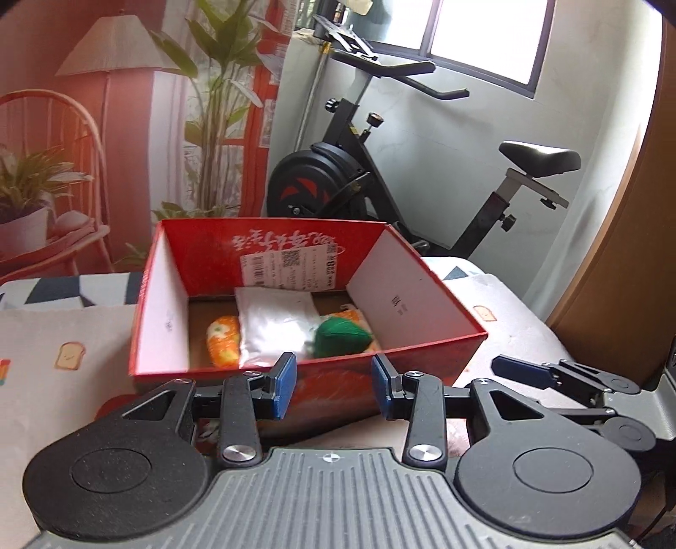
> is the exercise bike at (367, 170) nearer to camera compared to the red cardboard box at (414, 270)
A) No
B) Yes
A)
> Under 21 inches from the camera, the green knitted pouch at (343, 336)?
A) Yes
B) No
A)
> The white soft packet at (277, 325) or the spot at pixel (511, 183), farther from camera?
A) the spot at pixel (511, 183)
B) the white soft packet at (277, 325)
A)
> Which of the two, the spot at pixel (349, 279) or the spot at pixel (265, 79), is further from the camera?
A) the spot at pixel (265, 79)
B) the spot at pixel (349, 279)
A)
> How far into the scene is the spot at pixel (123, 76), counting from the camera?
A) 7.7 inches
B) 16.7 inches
B)
